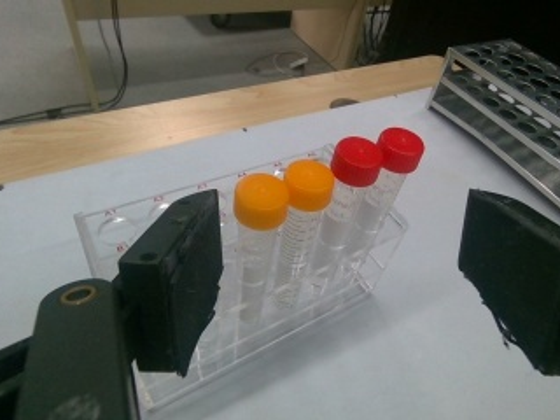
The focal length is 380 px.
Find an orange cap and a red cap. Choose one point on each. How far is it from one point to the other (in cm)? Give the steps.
Orange cap: pixel (263, 196), depth ≈ 14.1 cm
Red cap: pixel (357, 154), depth ≈ 15.7 cm
Difference across the image ≈ 4.1 cm
Depth difference = 15.7 - 14.1 = 1.6 cm
Total distance = sqrt(difference across the image^2 + depth difference^2) = sqrt(4.1^2 + 1.6^2) = 4.4 cm
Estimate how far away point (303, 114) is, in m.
0.44
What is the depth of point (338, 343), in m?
0.23
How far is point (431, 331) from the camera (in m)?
0.25
